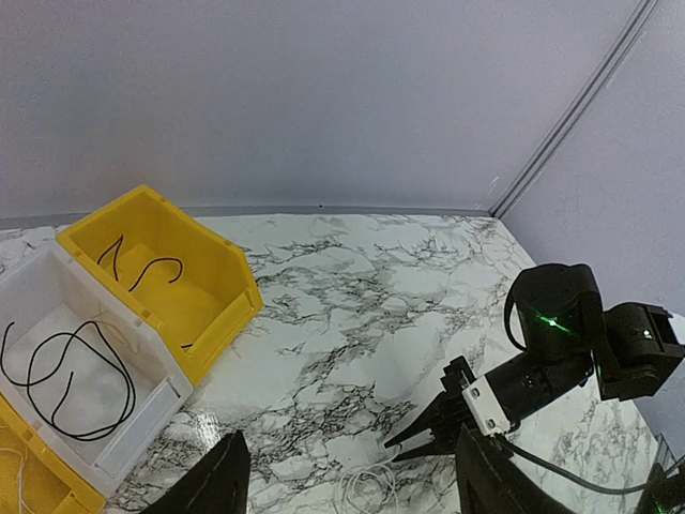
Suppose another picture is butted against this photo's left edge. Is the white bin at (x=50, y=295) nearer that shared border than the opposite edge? yes
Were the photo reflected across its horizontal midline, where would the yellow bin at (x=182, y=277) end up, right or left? left
